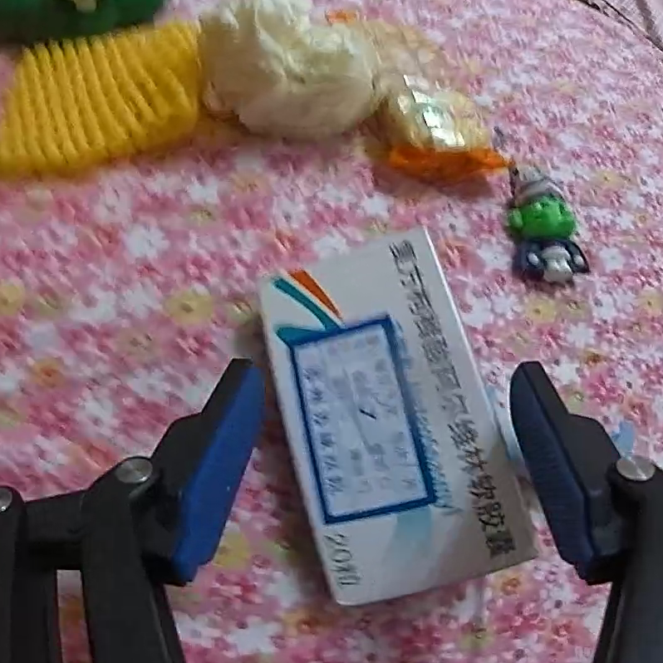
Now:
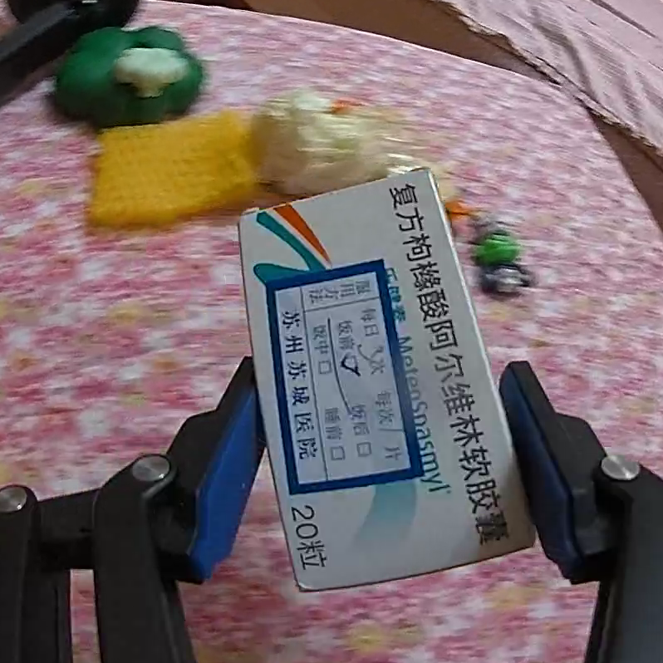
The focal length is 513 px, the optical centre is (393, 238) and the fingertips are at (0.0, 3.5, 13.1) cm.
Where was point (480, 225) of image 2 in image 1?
[524, 183]
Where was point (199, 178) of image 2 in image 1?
[123, 110]
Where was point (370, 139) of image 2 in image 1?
[373, 57]
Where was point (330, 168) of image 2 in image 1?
[307, 93]
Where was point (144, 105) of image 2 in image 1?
[83, 23]
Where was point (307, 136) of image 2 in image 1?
[273, 48]
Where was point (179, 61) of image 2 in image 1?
out of view
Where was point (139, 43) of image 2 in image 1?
out of view
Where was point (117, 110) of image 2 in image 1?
[51, 31]
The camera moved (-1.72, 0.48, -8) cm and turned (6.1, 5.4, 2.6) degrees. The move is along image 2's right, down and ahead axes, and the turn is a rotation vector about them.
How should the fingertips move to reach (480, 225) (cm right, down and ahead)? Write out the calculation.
Same point in image 1: (524, 183)
Lens distortion: small
With the camera's turn undone = (524, 183) rotated by (-6.1, -5.4, -2.6) degrees = (472, 234)
Parallax in y = 234 - 225 = 9 px, too small to triangulate
Estimated depth: about 29.7 cm
Right of the camera = (x - centre x) * depth / focal length = (480 - 393) * 29.7 / 513 = 5.0 cm
Down from the camera = (y - centre y) * depth / focal length = (225 - 238) * 29.7 / 513 = -0.8 cm
Offset = (right, down, depth) - fingertips = (5.0, -0.8, 29.7) - (0.0, 3.5, 13.1) = (5.0, -4.3, 16.6) cm
Between the fingers? no
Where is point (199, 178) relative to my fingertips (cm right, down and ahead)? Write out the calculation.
Same point in image 1: (123, 110)
Lens distortion: too large to triangulate
Estimated depth: about 23.1 cm
Right of the camera: about -9.3 cm
Down from the camera: about -2.9 cm
Offset = (right, down, depth) - fingertips = (-9.3, -2.9, 23.1) - (0.0, 3.5, 13.1) = (-9.3, -6.4, 10.0) cm
Between the fingers? no
